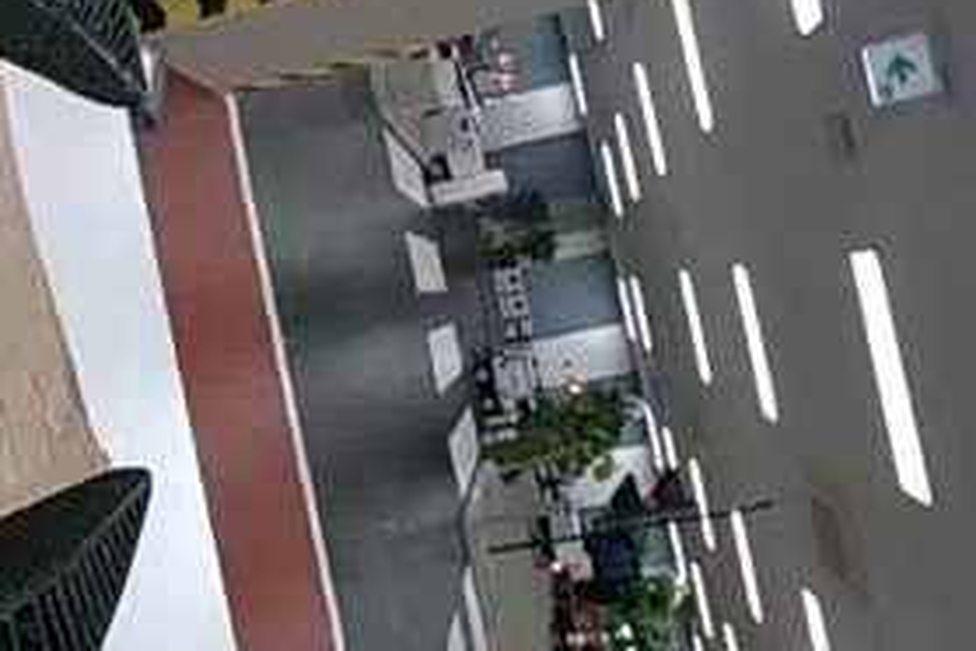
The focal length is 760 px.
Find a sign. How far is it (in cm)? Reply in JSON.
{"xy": [904, 71], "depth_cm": 276.5}
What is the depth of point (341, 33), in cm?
258.7
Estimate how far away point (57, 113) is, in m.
0.472
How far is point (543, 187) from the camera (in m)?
13.933
